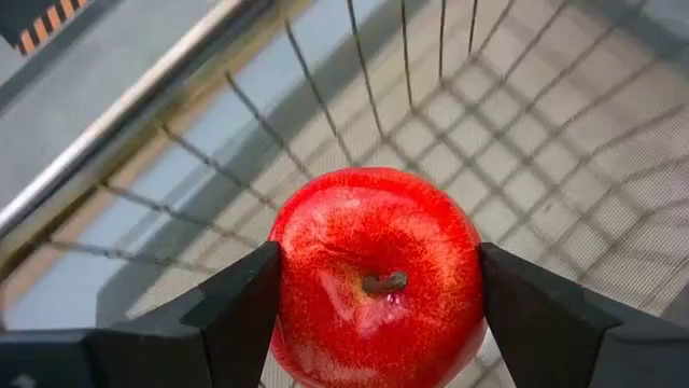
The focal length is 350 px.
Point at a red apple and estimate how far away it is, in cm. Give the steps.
Pixel: (381, 327)
Endpoints: (281, 280), (479, 276)
Apparent size = √((479 − 281)² + (280 − 276)²) = 198 px
Physical size ≈ 5.4 cm
Distance = focal length × physical size ÷ apparent size = 350 × 5.4 ÷ 198 = 9.5 cm
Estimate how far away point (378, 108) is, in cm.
23.7
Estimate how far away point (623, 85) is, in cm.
22.8
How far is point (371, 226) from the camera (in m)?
0.10
